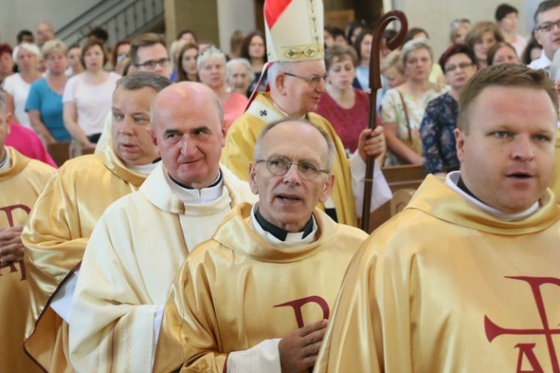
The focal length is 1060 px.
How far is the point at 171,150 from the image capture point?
12.3 feet

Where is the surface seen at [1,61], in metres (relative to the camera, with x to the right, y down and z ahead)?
(-2.87, -1.29, 10.86)

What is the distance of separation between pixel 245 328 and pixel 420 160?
4101mm

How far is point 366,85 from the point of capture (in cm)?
958

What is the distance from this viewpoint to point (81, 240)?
4.34 metres

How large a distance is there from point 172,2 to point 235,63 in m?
10.4

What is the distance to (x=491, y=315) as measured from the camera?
8.58 ft

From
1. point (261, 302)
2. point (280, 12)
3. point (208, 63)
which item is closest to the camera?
point (261, 302)

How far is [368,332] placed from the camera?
261 cm

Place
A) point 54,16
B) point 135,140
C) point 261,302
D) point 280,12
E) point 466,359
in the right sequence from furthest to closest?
1. point 54,16
2. point 280,12
3. point 135,140
4. point 261,302
5. point 466,359

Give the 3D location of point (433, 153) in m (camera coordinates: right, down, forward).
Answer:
(0.94, -0.20, 6.51)

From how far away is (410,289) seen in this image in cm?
265

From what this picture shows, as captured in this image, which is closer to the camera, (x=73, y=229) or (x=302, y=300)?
(x=302, y=300)

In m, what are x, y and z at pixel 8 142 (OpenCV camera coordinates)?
(-1.56, -0.25, 6.04)

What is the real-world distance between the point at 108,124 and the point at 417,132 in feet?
10.4

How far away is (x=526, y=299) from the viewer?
8.71 ft

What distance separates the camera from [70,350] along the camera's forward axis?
371 cm

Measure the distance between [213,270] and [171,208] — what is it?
0.61 m

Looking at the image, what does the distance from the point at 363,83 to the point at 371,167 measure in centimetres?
477

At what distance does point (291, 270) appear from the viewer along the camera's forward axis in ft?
10.9

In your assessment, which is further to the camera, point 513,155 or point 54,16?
point 54,16

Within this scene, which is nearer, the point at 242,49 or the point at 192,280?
the point at 192,280

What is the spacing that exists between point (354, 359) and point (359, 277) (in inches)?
8.1
